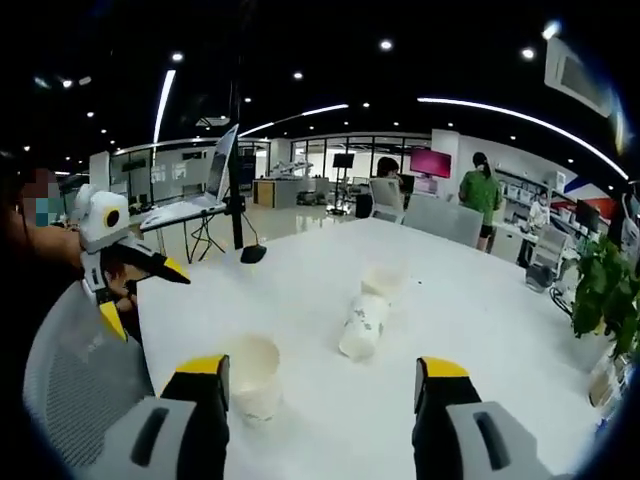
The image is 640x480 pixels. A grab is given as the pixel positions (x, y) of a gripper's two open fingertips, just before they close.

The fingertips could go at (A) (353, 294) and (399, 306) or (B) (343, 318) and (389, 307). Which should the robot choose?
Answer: A

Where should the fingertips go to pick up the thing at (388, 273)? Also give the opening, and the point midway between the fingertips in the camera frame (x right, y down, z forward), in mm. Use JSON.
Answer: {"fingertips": [[352, 296], [394, 311]], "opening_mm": 79, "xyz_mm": [89, 78, 346]}

